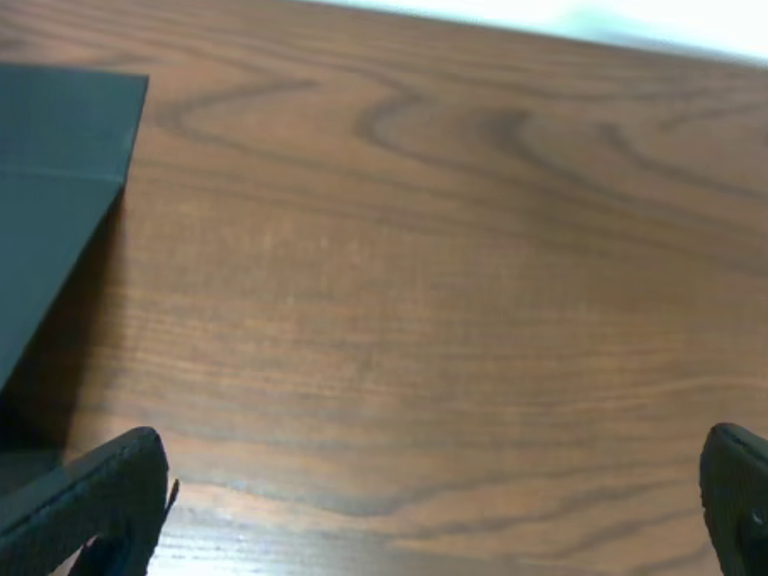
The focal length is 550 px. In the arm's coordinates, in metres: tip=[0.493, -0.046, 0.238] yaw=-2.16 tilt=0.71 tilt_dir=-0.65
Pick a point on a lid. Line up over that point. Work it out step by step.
Lid: at (9, 133)
Where the gripper would land: (404, 437)
Error right in the picture ≈ -0.264 m
Error up in the picture ≈ 0.190 m
Picture right, in the arm's axes = (cos(yaw), sin(yaw)) = (cos(-2.16), sin(-2.16)) = (-0.556, -0.831)
Picture up, in the arm's axes = (-sin(yaw), cos(yaw)) = (0.831, -0.556)
Move = error right × picture right + error up × picture up = -0.264 × (-0.556, -0.831) + 0.190 × (0.831, -0.556) = (0.305, 0.114) m
Goal = tip + move = (0.493, -0.046) + (0.305, 0.114) = (0.798, 0.068) m
Distance to move = √(0.305² + 0.114²) = 0.326 m
Lined up before the move (within 0.02 m)? 0.326 ≥ 0.02, so no
